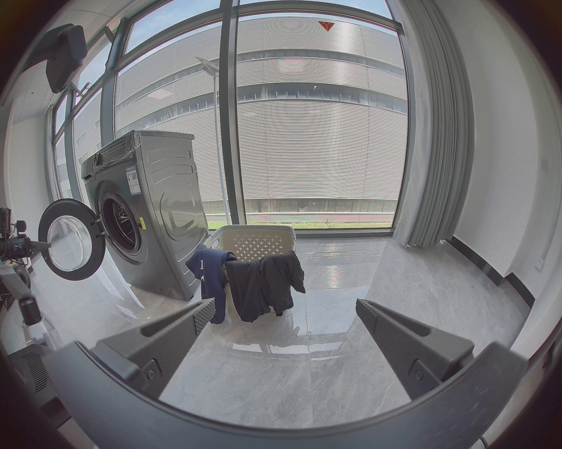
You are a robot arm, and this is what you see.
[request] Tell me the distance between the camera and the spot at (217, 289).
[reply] 20.9 inches.
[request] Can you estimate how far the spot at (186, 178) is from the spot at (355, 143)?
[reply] 47.3 inches.
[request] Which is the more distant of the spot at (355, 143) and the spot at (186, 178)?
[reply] The spot at (355, 143).
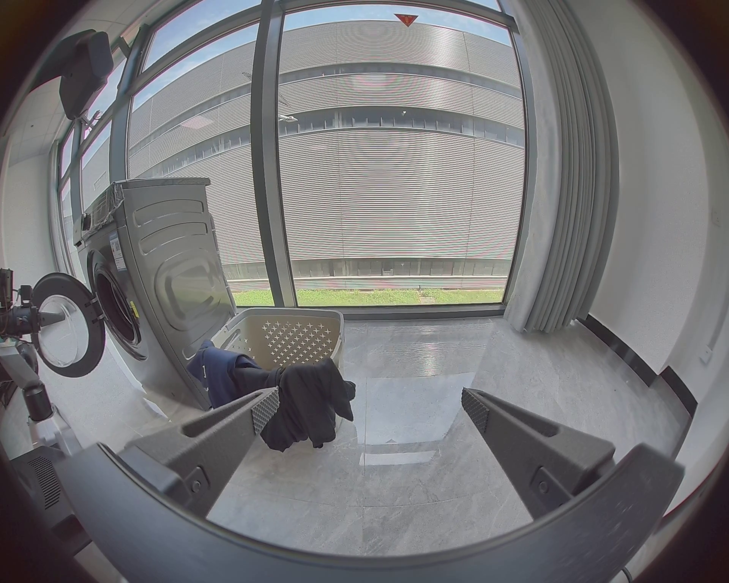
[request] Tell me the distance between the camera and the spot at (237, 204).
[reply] 38.2 inches.
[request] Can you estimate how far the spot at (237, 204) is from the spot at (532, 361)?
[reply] 71.4 inches.
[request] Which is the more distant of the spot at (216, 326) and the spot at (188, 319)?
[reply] The spot at (216, 326).
